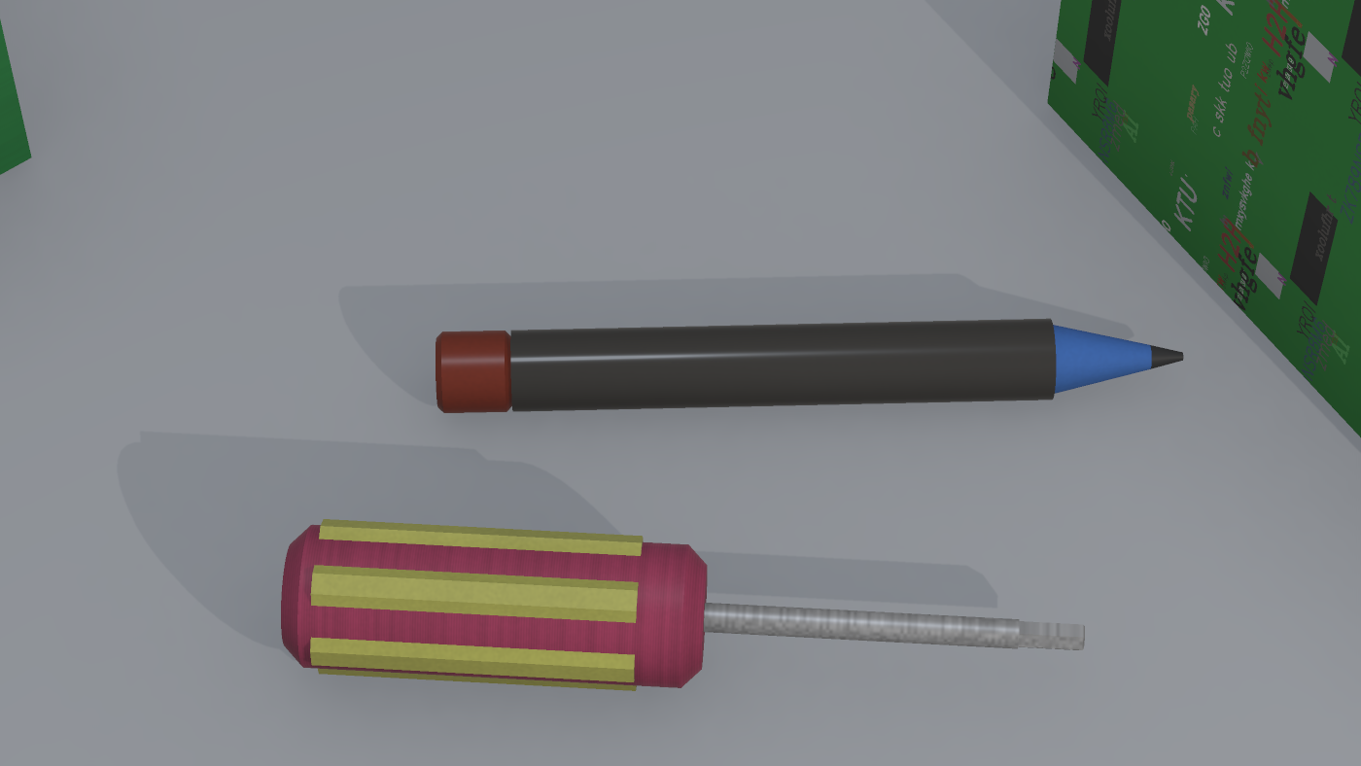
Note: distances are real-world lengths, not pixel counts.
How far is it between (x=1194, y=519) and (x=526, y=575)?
111 millimetres

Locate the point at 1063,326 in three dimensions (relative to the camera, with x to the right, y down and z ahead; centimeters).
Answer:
(6.4, -0.9, 60.3)

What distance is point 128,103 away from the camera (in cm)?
63.0

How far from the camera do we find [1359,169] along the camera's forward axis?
0.551 m

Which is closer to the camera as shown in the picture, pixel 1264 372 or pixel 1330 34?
pixel 1330 34

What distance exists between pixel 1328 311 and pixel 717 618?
0.111m

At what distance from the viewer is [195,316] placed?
60.4 centimetres

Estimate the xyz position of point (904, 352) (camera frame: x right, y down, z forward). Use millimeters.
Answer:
(36, -5, 584)

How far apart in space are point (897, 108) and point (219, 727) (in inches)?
6.47

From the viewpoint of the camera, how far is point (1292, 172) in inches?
22.38

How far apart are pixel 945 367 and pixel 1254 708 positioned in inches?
2.90

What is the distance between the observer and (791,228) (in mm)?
615

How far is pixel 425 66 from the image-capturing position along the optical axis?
635 mm

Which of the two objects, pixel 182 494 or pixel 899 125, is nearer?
pixel 182 494

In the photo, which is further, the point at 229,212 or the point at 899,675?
the point at 229,212

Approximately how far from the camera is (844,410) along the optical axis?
1.946 ft

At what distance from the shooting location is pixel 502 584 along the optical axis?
0.546 metres

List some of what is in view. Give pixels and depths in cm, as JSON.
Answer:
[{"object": "screwdriver", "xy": [552, 609], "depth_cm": 54.5}]
